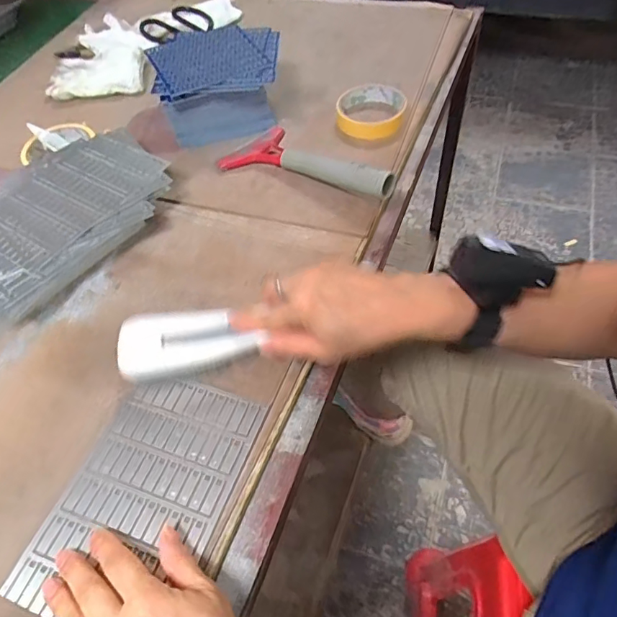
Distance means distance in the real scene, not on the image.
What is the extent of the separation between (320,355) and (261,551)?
14.8 centimetres

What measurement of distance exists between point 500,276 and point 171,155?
0.434 meters

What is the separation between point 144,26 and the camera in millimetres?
813

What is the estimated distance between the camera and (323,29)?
2.681 feet

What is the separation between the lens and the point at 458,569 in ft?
2.273

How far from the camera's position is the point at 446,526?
1.030 m

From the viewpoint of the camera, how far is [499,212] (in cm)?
157.5

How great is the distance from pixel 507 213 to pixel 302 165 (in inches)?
47.32

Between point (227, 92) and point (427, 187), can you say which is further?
point (427, 187)

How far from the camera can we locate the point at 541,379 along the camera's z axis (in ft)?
1.553

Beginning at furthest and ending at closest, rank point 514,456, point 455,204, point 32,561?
point 455,204 > point 514,456 > point 32,561

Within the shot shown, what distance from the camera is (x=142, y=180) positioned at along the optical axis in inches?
20.79

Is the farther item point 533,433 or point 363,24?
point 363,24

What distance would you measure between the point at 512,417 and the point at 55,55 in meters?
0.869

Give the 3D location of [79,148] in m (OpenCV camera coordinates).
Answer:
(-0.273, -0.189, 0.581)

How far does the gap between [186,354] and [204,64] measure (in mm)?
399

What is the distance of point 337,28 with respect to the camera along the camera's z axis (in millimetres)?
817

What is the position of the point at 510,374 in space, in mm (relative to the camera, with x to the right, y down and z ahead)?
(197, 66, 476)

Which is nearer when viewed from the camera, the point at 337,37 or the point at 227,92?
the point at 227,92

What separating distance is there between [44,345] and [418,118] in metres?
0.502

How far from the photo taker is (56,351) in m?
0.435

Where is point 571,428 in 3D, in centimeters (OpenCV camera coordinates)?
(25.2, 11.6, 46.6)

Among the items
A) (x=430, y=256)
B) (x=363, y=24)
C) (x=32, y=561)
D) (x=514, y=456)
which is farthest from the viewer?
(x=430, y=256)
